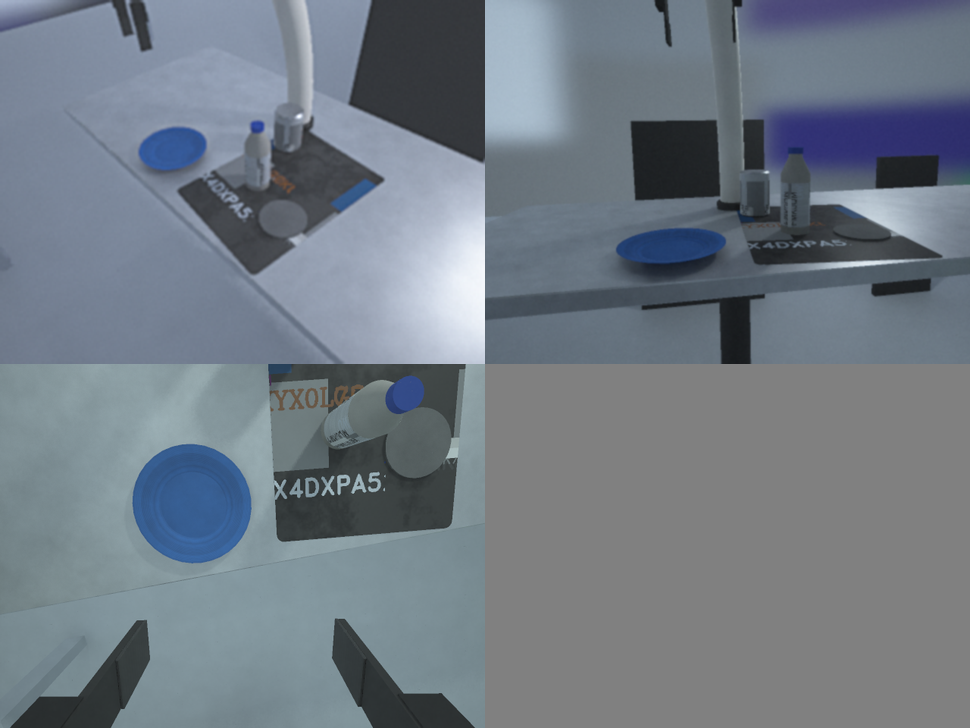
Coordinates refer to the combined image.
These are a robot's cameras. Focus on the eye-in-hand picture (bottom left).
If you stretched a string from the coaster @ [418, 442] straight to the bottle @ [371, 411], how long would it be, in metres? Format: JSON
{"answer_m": 0.197}
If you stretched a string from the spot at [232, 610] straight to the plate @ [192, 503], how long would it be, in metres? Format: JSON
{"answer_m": 1.060}
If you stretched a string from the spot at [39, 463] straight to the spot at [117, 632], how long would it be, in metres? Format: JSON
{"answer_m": 1.199}
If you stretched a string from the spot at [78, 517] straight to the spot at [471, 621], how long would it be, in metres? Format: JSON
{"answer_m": 1.887}
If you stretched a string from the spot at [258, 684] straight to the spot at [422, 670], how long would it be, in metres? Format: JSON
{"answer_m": 0.921}
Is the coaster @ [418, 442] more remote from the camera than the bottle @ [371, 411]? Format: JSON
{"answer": true}
